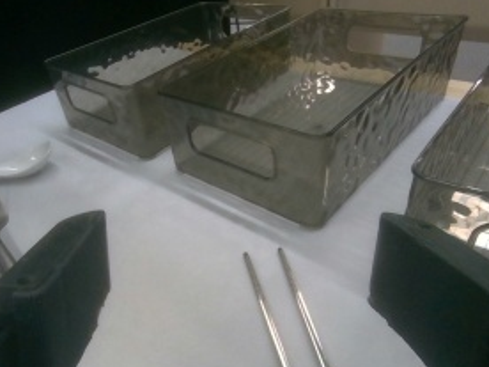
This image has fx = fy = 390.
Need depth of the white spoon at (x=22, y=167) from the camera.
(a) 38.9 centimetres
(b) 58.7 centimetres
a
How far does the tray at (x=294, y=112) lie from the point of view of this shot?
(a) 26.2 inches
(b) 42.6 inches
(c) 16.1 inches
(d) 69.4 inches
c
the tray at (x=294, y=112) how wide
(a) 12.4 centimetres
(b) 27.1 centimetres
b
